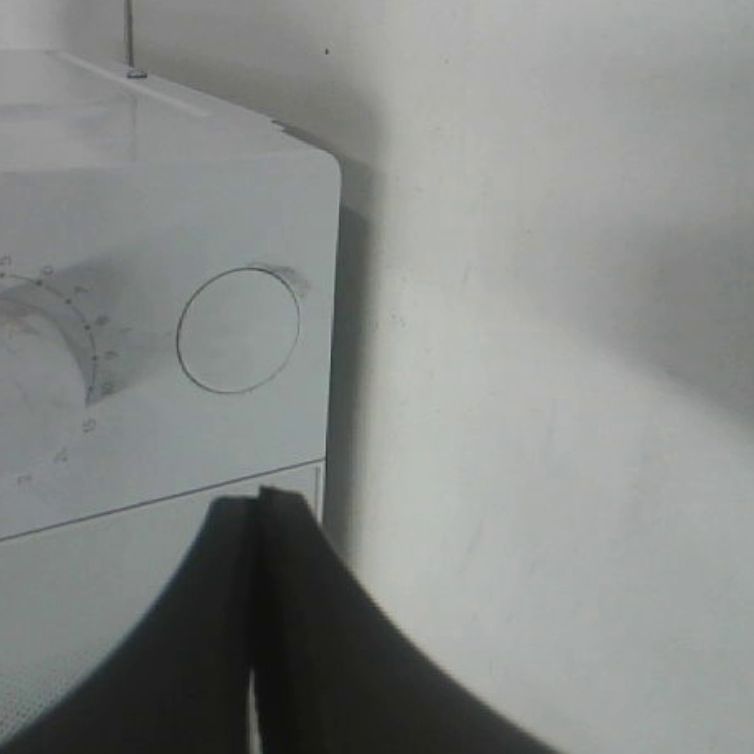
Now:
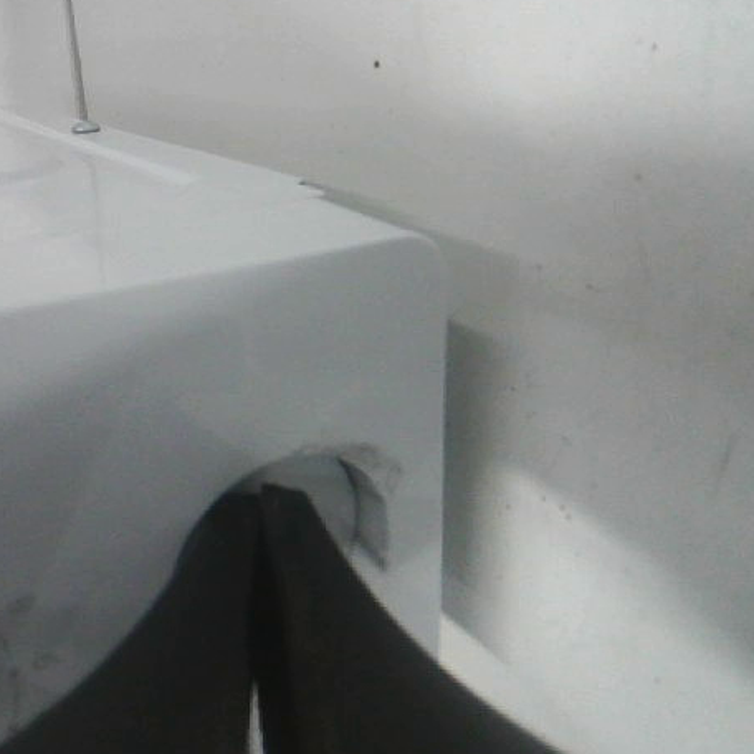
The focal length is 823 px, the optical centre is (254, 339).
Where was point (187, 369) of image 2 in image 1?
[195, 210]
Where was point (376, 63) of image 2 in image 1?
[326, 51]
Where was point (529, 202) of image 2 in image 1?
[394, 141]
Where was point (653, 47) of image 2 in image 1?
[447, 60]
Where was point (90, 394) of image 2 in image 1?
[145, 215]
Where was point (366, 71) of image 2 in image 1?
[319, 55]
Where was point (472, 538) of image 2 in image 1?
[359, 348]
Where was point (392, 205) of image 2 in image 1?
[330, 141]
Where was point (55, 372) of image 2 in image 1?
[129, 201]
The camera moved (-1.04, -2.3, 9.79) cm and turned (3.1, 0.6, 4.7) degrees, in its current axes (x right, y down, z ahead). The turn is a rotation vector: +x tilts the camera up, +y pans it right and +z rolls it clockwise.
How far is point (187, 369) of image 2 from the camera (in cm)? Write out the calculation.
Match in image 1: (195, 210)
Lens distortion: small
With the camera's turn undone = (195, 210) rotated by (-3.1, -0.6, -4.7) degrees = (178, 261)
Parallax in y = 261 - 369 = -108 px
Pixels from centre = 261 - 339 = -78 px
Depth = (focal length * move down - pixels from centre * move ahead) / parallax = (823 * (-2.3) - (-78) * 9.79) / (-108) = (-1892.9 - (-763.62)) / (-108) = -1129.28 / (-108) = 10.5 cm
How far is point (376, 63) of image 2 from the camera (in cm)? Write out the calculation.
Match in image 1: (326, 51)
Lens distortion: small
With the camera's turn undone = (326, 51) rotated by (-3.1, -0.6, -4.7) degrees = (295, 96)
Parallax in x = 295 - 376 = -81 px
Pixels from centre = 295 - 254 = 41 px
Depth = (focal length * move right - pixels from centre * move ahead) / parallax = (823 * (-1.04) - 41 * 9.79) / (-81) = (-855.92 - 401.39) / (-81) = -1257.31 / (-81) = 15.5 cm
